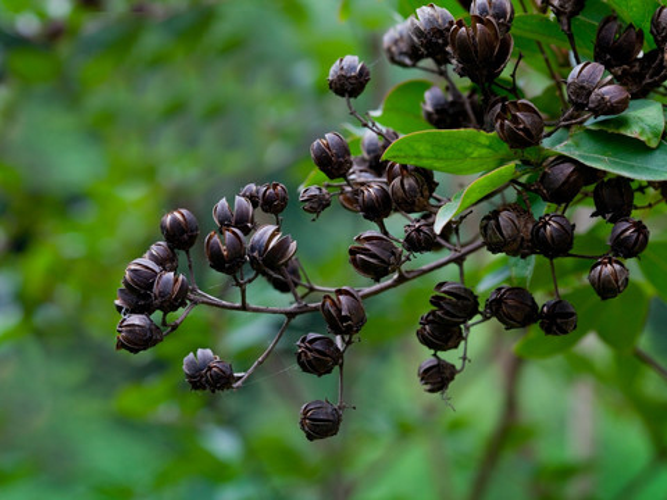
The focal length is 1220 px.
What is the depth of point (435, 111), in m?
0.264
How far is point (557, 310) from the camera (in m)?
0.237
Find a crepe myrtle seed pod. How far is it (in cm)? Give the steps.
Location: (480, 49)
Endpoints: (471, 17), (489, 82)
Span in pixels = √((489 - 471)² + (82 - 17)²) = 67 px
Physical span ≈ 1.3 cm
Depth = focal length × physical span / span in pixels = 1220 × 1.3 / 67 = 23.7 cm
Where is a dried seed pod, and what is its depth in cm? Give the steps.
Location: (513, 307)
Endpoints: (488, 297), (538, 315)
Span in pixels = √((538 - 488)² + (315 - 297)²) = 53 px
Physical span ≈ 1.0 cm
Depth = focal length × physical span / span in pixels = 1220 × 1.0 / 53 = 23.0 cm
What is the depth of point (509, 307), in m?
0.231
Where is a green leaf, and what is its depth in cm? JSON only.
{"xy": [621, 156], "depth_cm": 22.2}
